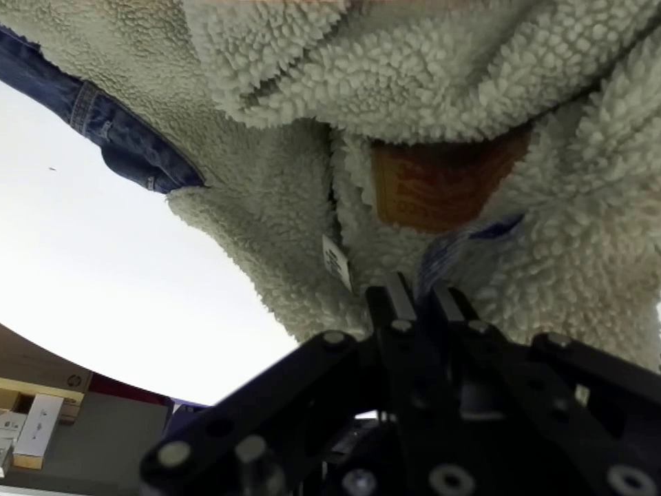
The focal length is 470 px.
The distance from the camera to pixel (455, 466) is 7 centimeters.
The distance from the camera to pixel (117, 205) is 55 centimeters.
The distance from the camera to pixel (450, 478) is 7 centimeters.
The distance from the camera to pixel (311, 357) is 11 centimeters.
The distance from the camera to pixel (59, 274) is 66 centimeters.
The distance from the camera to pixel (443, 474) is 7 centimeters.
